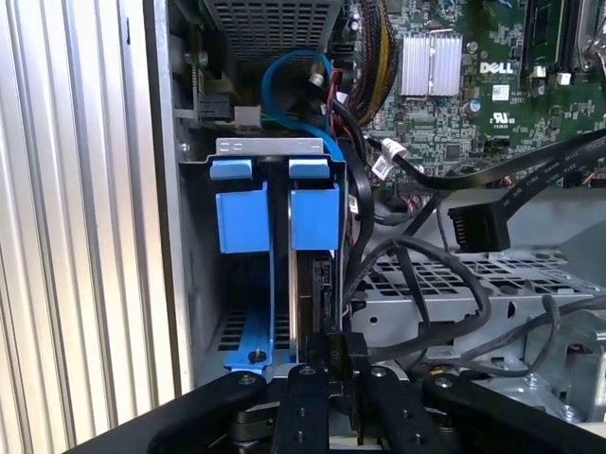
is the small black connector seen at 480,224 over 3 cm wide No.
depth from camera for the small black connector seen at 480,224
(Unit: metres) Around 0.105 m.
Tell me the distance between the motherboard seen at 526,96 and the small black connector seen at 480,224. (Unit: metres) Around 0.244 m.
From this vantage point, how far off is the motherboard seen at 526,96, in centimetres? Around 28.9 cm.
